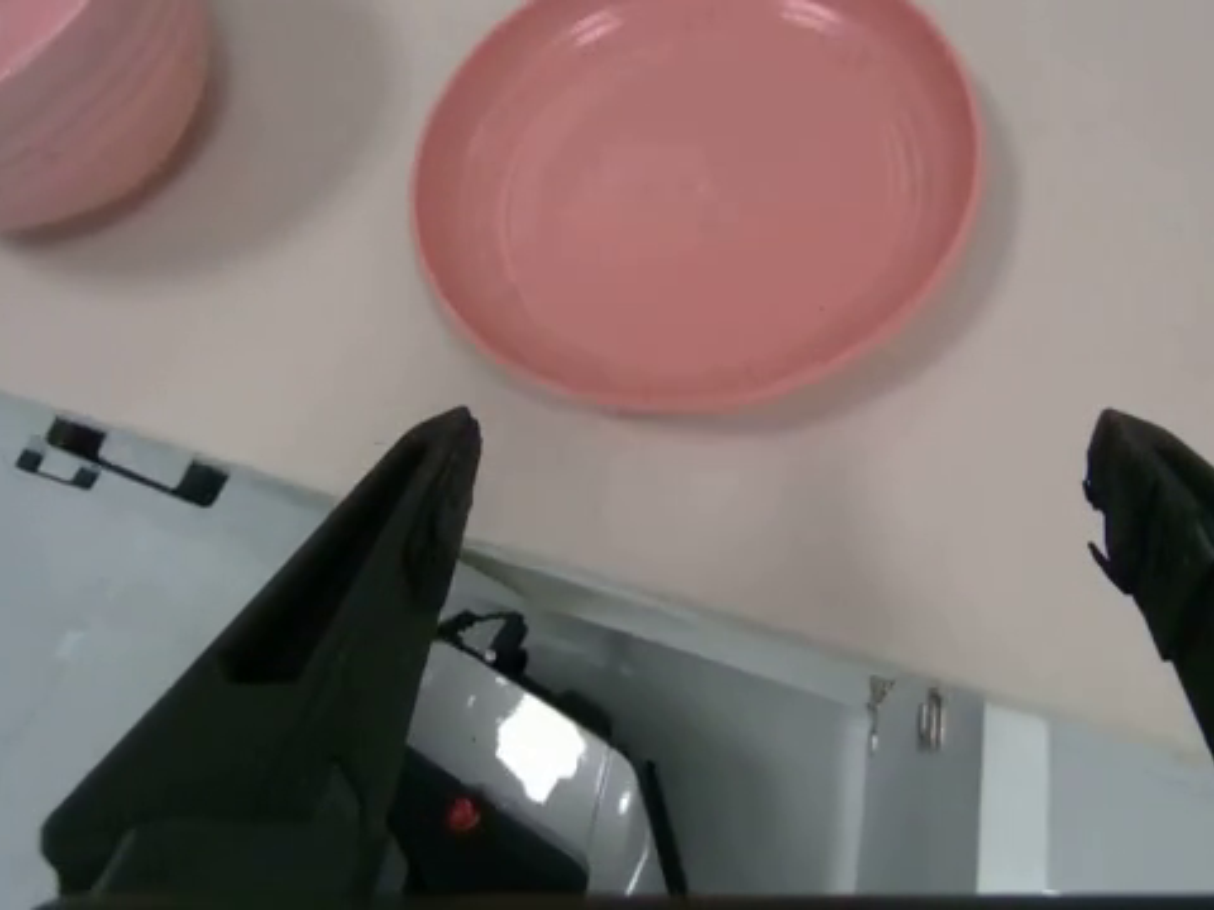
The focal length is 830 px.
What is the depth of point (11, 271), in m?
0.287
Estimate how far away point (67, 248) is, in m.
0.287
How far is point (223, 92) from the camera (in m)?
0.303
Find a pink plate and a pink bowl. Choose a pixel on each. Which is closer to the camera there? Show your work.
Pink plate: at (701, 195), depth ≈ 26.1 cm
Pink bowl: at (44, 102), depth ≈ 22.3 cm
Depths: 22.3 < 26.1
Closer: pink bowl
